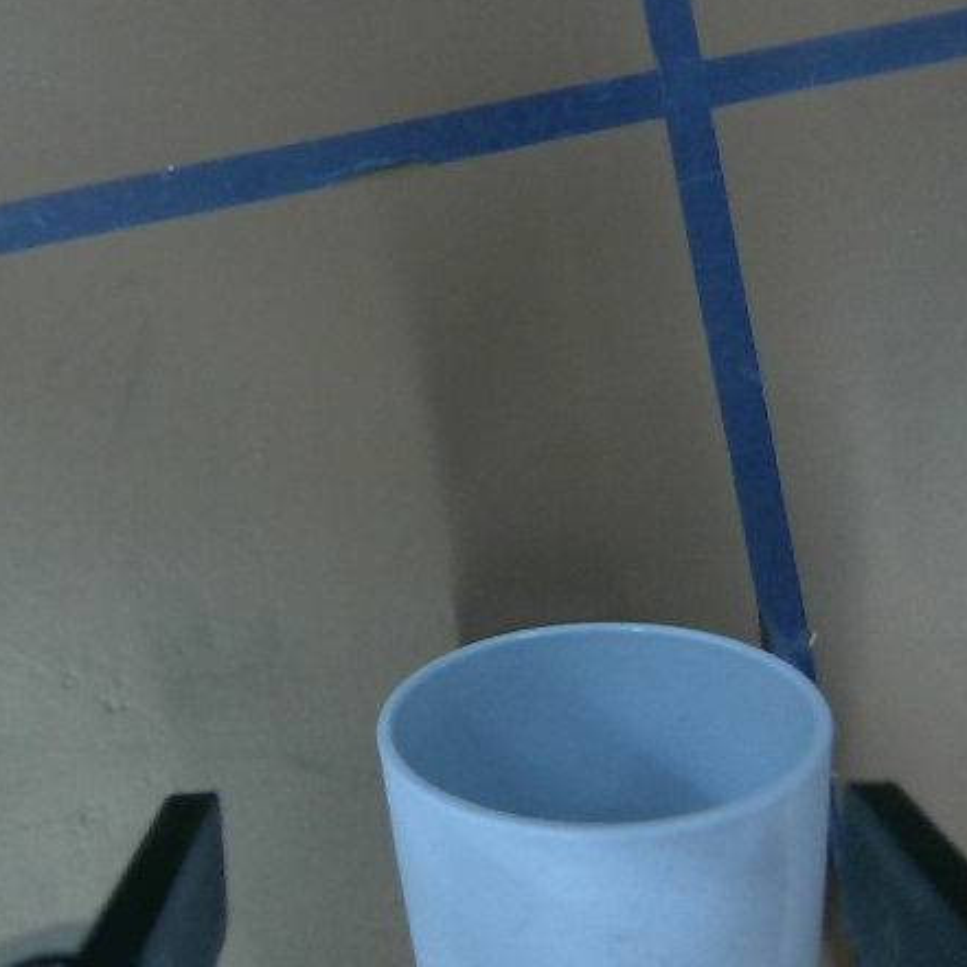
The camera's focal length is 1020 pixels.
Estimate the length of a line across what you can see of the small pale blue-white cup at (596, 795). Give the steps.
Real size ≈ 7.1 cm
Edges: (389, 795), (827, 795)
Size in pixels = 827 - 389 = 438 px
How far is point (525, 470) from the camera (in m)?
0.216
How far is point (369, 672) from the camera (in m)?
0.218
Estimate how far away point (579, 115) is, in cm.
20.9
